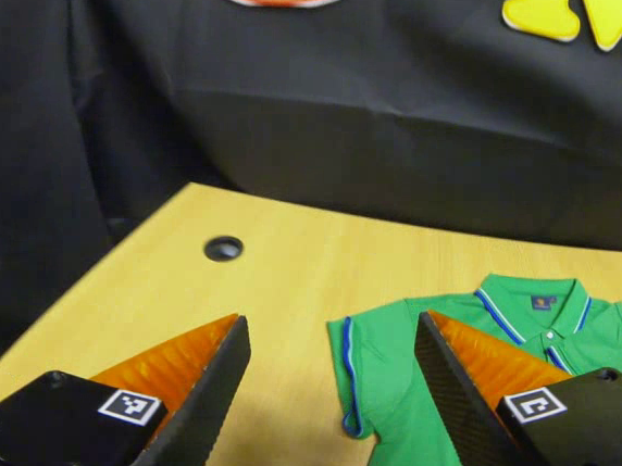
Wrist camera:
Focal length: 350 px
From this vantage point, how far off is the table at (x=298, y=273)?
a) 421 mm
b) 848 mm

a)

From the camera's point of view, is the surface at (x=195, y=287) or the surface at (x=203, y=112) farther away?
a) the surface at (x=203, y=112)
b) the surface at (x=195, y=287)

a)

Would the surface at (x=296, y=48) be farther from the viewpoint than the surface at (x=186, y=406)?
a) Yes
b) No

a)

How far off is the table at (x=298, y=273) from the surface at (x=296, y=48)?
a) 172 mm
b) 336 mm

b)

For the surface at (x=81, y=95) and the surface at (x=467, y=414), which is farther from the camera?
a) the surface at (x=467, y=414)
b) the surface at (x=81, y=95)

b)

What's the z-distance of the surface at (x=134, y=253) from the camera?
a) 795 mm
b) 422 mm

b)

